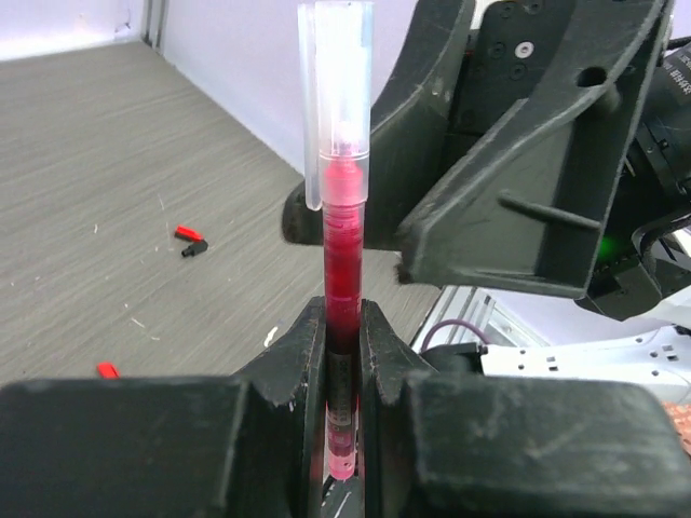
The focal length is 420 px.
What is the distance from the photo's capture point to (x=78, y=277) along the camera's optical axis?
46.3 cm

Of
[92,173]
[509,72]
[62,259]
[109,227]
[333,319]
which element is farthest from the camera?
[92,173]

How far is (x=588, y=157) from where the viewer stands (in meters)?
0.133

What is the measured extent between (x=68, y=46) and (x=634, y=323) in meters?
0.993

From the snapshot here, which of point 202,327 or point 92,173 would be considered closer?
point 202,327

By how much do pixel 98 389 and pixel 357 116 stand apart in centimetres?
7.1

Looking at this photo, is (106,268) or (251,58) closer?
(106,268)

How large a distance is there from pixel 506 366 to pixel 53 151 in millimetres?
609

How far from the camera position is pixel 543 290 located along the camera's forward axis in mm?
133

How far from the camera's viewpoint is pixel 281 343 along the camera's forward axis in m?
0.102

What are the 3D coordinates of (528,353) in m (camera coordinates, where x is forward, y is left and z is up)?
(0.429, -0.186, -0.094)

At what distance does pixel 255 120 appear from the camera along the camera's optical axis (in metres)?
0.767

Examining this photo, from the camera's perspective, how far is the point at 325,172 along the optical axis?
94mm

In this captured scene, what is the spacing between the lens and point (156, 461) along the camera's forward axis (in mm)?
31

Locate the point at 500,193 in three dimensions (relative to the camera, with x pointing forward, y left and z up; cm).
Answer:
(11.3, -4.1, 1.8)

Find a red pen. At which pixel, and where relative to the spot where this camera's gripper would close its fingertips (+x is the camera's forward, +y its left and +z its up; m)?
[342,259], offset (-0.045, -0.002, 0.017)

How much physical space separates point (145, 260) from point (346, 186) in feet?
1.581

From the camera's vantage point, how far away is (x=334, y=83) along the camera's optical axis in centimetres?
8.4

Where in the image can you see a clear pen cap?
[336,97]
